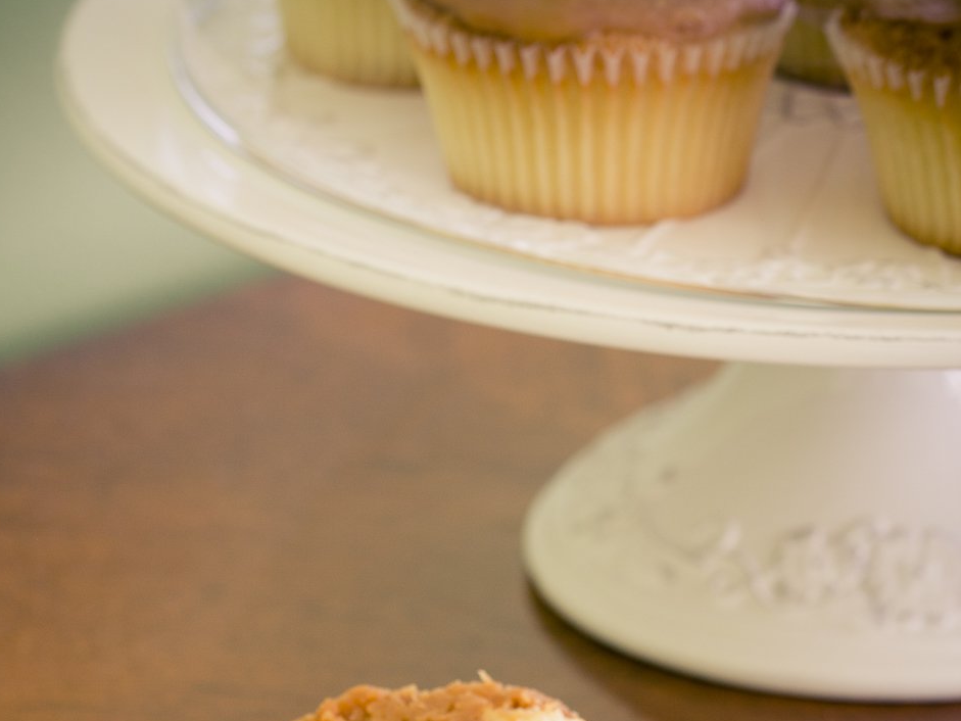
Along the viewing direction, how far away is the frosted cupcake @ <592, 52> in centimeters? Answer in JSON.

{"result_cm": 49.4}

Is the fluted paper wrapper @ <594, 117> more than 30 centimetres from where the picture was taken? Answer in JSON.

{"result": true}

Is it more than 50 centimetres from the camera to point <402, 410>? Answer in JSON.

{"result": true}

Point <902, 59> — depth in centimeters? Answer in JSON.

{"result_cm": 47.7}

